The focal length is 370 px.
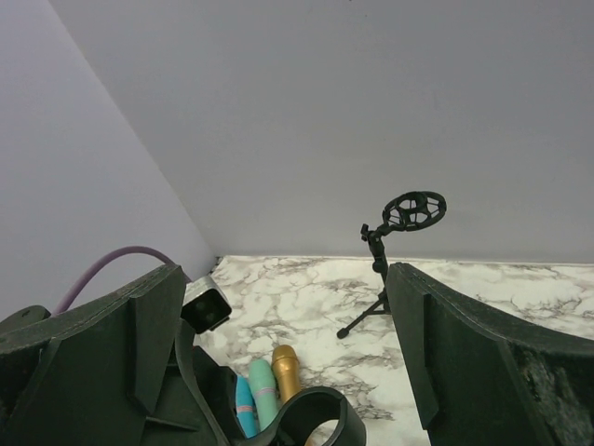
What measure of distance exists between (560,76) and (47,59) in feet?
2.838

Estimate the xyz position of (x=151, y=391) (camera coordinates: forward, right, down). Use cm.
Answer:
(11.6, -4.6, 5.4)

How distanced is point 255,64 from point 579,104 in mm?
491

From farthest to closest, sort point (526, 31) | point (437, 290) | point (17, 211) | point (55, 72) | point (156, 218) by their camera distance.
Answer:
point (156, 218) > point (55, 72) > point (17, 211) > point (526, 31) > point (437, 290)

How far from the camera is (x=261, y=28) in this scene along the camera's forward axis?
592mm

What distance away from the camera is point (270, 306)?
0.797m

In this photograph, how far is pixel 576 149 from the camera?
52.0 cm

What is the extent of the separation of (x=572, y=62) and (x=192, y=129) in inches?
26.09

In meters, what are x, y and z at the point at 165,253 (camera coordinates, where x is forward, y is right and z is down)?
(0.912, -0.329, 0.076)

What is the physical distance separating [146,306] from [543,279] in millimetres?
689

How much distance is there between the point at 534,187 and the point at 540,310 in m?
0.196

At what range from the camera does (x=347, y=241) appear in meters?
0.817

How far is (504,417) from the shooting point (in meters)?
0.066

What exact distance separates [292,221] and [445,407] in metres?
0.759

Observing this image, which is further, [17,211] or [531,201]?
[17,211]

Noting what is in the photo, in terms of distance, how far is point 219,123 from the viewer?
748 millimetres

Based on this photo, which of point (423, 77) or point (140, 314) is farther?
point (423, 77)

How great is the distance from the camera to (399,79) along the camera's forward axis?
1.829ft

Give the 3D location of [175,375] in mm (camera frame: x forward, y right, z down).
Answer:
(261, -87, 110)

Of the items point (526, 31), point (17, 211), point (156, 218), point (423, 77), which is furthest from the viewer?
point (156, 218)

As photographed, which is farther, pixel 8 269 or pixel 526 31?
pixel 8 269

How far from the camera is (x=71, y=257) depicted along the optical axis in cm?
71.8

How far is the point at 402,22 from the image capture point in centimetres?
50.7
